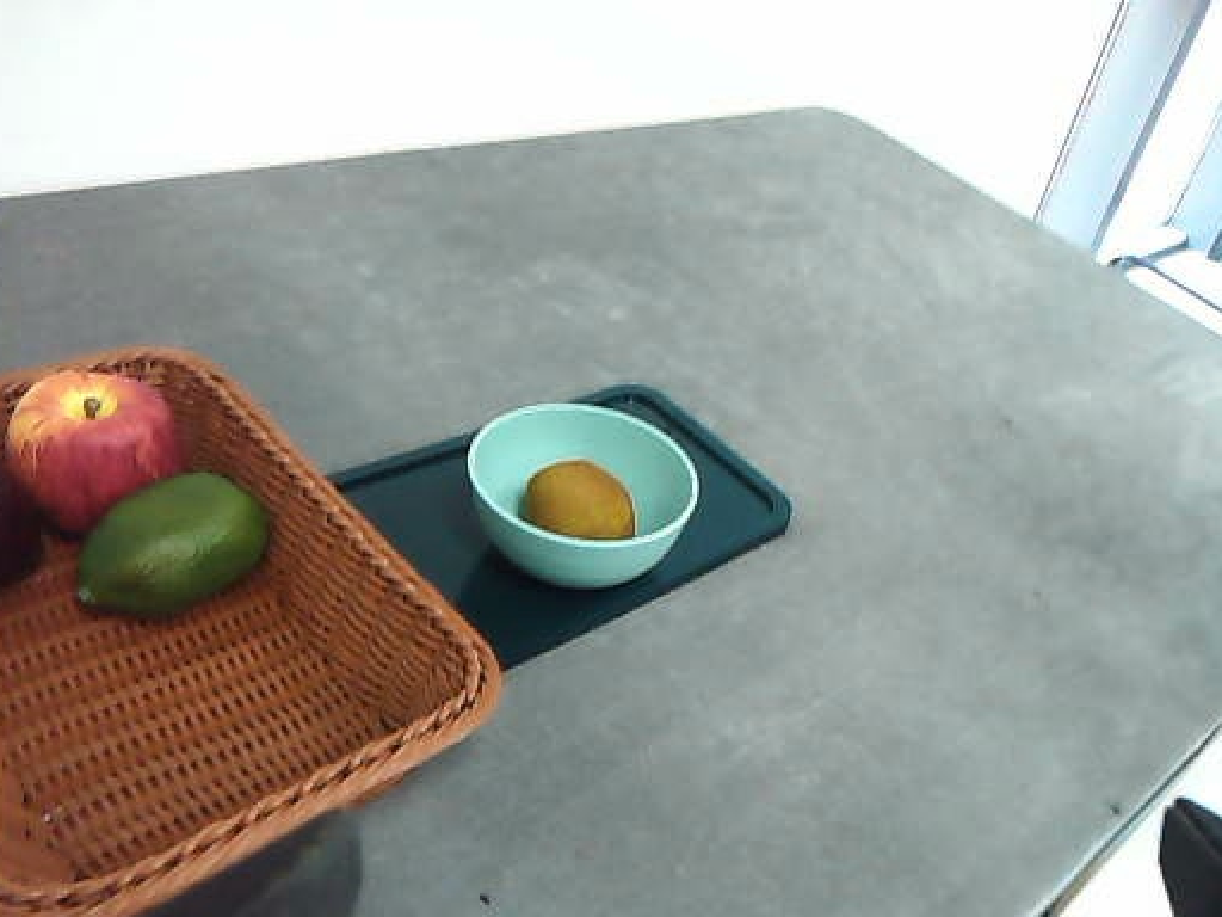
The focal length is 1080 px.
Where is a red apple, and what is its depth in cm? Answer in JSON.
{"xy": [91, 445], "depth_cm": 47.5}
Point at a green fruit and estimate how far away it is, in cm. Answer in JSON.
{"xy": [173, 540], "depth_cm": 46.8}
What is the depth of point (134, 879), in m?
0.353
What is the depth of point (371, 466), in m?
0.613
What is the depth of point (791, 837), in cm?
50.1
